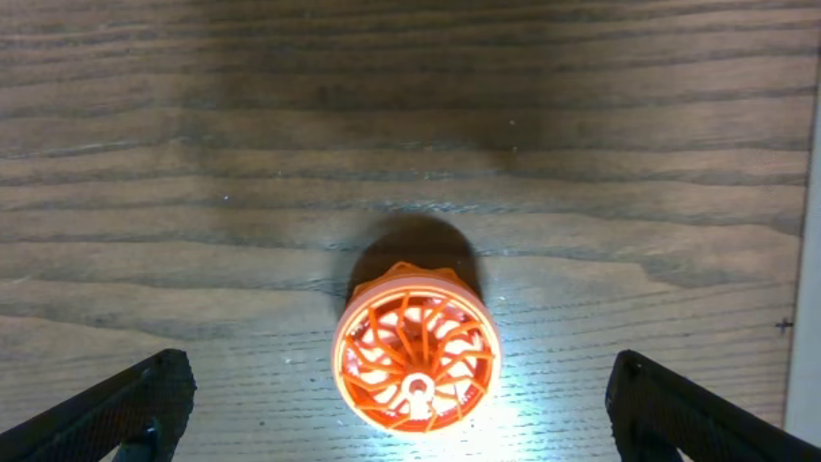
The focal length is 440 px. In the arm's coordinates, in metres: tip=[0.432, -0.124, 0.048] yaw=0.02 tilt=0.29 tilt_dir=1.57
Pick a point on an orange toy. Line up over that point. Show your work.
Orange toy: pixel (417, 353)
Where the gripper would land: (388, 317)
Offset right in the picture ≈ 0.009 m
Offset up in the picture ≈ -0.010 m
Picture right, in the arm's axes = (cos(yaw), sin(yaw)) = (cos(0.02), sin(0.02)) = (1.000, 0.020)
Picture up, in the arm's axes = (-sin(yaw), cos(yaw)) = (-0.020, 1.000)
Move = offset right * picture right + offset up * picture up = 0.009 * (1.000, 0.020) + (-0.010) * (-0.020, 1.000) = (0.009, -0.010) m
Target = tip + move = (0.432, -0.124) + (0.009, -0.010) = (0.441, -0.134) m
Length of the move = sqrt(0.009^2 + (-0.010)^2) = 0.013 m
Lined up before moving (within 0.02 m)? 0.013 < 0.02, so yes
